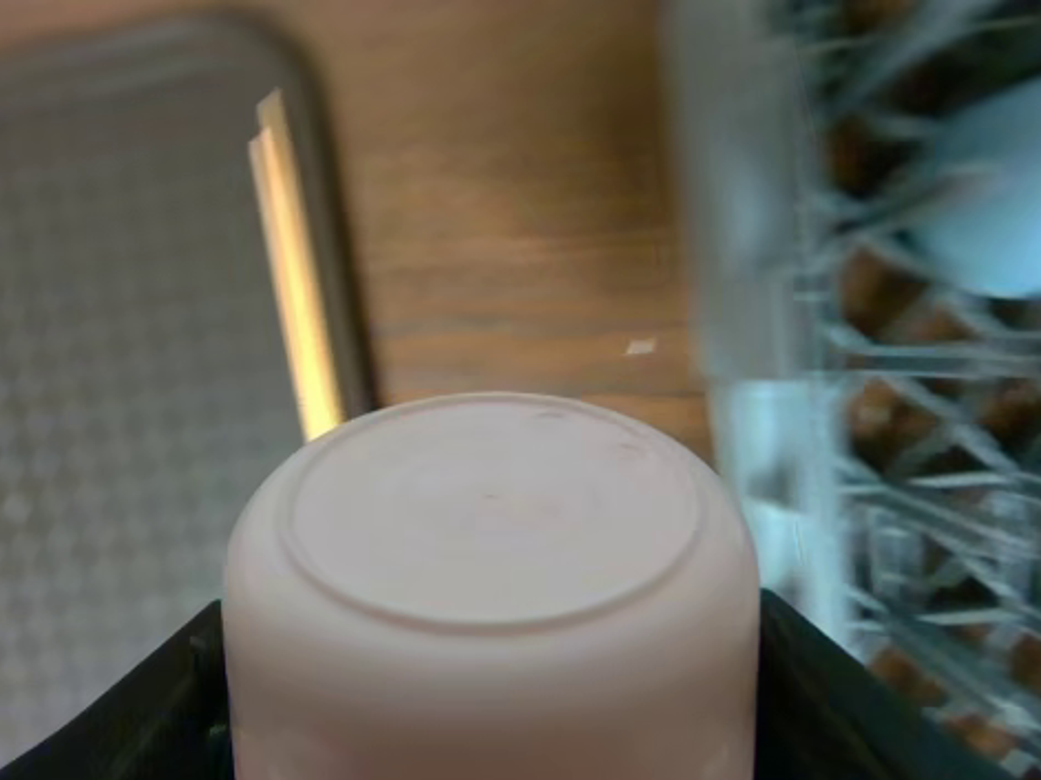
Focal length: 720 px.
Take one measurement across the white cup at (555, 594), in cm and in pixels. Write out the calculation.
True span ≈ 6.2 cm
Edges: (226, 594), (756, 594)
Span in the image = 756 − 226 = 530 px
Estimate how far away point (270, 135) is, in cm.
30.4
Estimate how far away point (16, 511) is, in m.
0.32
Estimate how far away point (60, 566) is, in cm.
32.0
